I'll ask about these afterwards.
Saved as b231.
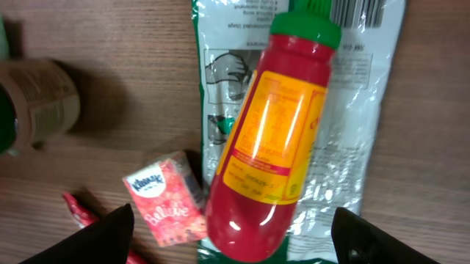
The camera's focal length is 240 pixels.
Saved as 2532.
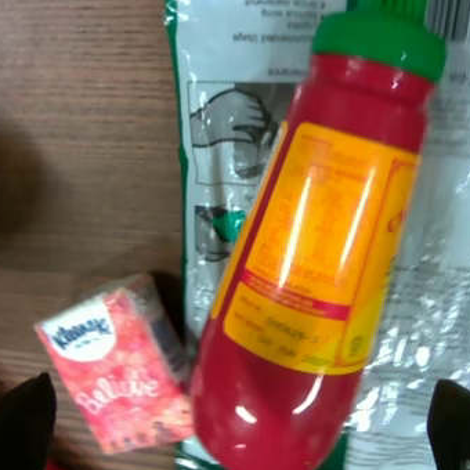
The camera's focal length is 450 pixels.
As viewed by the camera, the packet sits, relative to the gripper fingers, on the left.
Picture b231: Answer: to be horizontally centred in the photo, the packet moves right.
